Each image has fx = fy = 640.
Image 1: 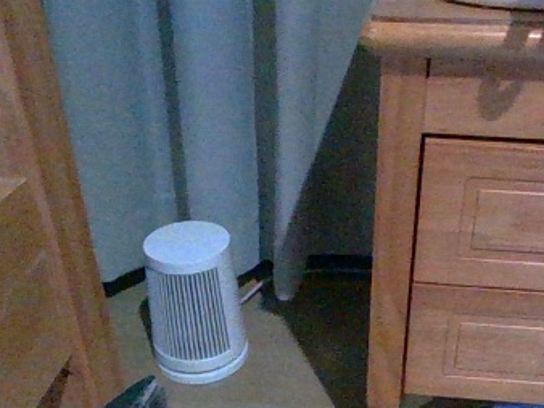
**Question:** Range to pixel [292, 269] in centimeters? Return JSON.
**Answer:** {"value_cm": 97}

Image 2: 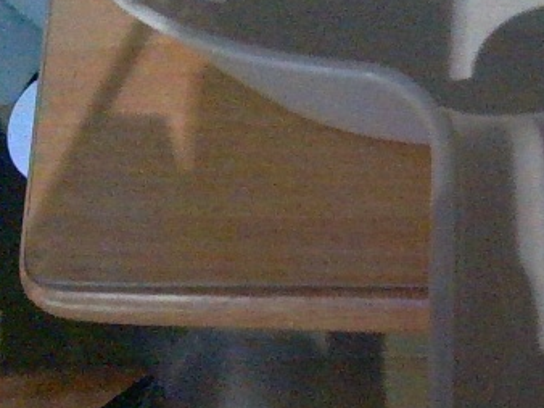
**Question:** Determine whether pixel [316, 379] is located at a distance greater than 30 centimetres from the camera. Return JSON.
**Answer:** {"value": true}

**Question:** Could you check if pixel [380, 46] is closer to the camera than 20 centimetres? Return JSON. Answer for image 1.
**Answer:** {"value": false}

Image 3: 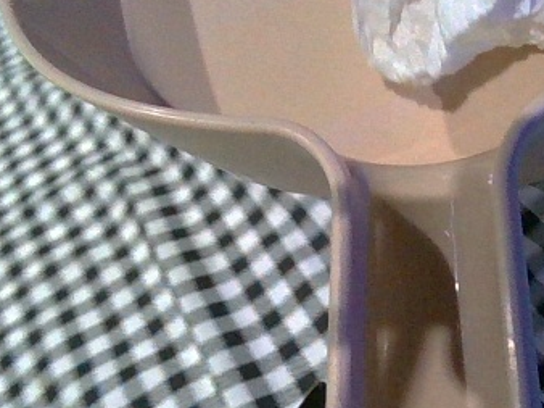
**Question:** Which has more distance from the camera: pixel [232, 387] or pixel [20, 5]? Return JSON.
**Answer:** {"value": "pixel [232, 387]"}

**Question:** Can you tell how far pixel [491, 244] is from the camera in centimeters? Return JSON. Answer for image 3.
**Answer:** {"value_cm": 9}

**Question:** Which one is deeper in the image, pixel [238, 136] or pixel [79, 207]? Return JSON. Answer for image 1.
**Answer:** {"value": "pixel [238, 136]"}

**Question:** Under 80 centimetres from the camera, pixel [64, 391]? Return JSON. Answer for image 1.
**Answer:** {"value": true}

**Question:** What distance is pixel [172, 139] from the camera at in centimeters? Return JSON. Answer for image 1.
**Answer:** {"value_cm": 94}

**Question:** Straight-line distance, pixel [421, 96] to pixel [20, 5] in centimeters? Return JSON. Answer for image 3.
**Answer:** {"value_cm": 10}

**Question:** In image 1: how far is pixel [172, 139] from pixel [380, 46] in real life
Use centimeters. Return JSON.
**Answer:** {"value_cm": 48}

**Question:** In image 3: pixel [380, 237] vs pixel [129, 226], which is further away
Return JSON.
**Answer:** {"value": "pixel [129, 226]"}

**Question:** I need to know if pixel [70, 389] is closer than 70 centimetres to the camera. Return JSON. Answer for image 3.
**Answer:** {"value": true}

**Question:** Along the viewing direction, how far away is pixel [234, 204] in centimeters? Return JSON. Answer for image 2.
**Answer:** {"value_cm": 19}

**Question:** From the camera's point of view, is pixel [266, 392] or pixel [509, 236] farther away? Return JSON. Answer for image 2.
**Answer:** {"value": "pixel [266, 392]"}

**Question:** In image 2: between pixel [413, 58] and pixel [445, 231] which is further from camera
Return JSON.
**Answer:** {"value": "pixel [413, 58]"}

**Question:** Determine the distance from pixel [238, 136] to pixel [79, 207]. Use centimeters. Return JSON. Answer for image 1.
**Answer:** {"value_cm": 31}

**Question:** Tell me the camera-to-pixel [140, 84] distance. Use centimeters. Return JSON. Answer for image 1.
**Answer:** {"value_cm": 90}

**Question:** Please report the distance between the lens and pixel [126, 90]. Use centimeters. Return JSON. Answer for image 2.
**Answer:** {"value_cm": 21}

